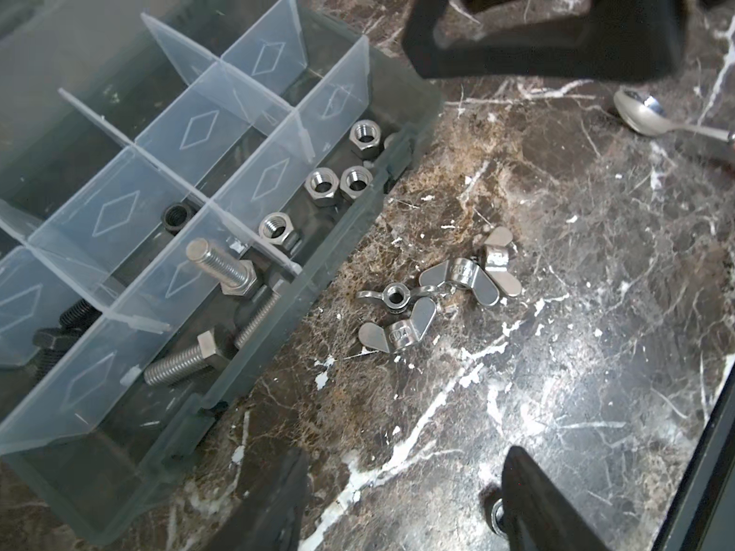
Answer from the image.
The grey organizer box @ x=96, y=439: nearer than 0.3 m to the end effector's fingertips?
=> yes
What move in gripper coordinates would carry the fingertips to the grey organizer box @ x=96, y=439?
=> left by 0.183 m, down by 0.076 m and forward by 0.072 m
